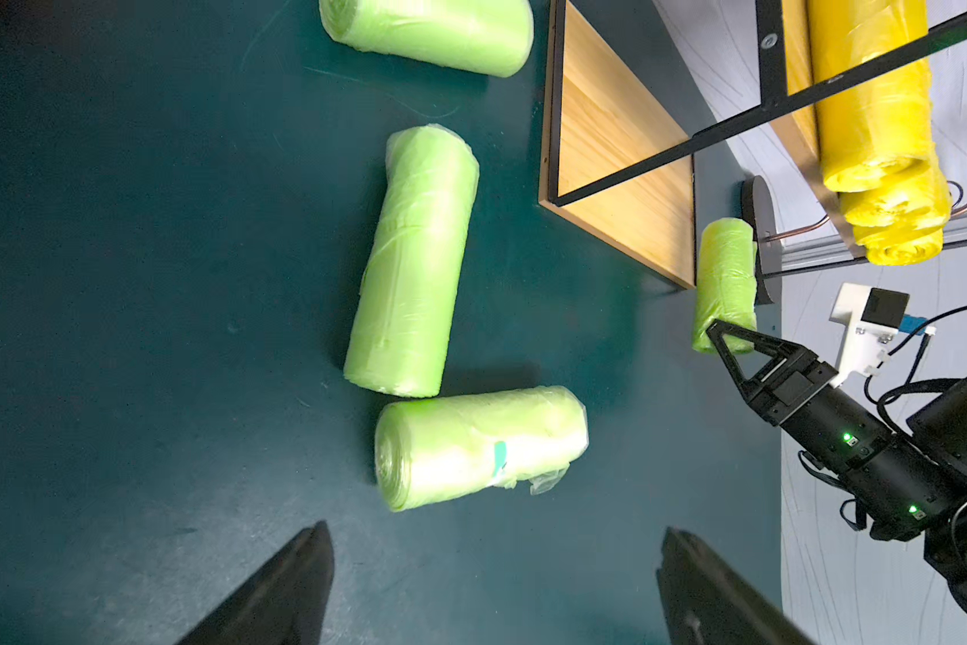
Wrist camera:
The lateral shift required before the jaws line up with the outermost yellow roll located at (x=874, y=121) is 20 cm right.
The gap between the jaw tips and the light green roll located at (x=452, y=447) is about 11 cm.
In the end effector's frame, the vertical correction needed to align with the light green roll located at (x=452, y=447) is 5 cm down.
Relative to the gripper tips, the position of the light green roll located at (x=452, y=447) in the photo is higher.
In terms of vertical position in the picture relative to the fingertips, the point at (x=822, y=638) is further down.
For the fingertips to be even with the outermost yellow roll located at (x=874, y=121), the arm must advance 17 cm.
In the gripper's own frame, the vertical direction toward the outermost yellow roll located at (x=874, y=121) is up.
